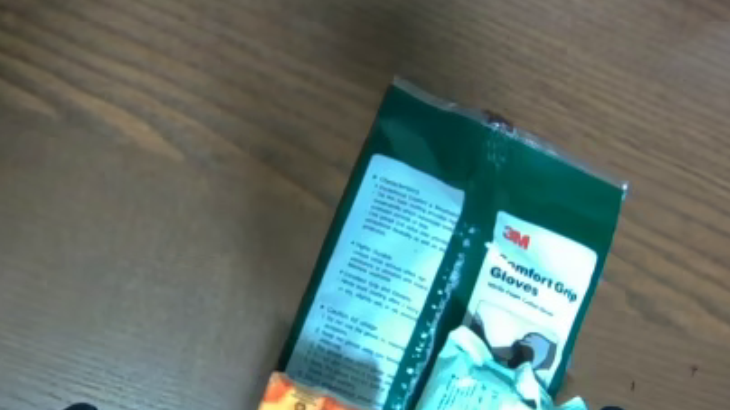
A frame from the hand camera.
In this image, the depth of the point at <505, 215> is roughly 12 in.
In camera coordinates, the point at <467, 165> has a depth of 12 in.
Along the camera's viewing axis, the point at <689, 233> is 13 in out.
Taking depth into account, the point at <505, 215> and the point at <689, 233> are 5 in apart.
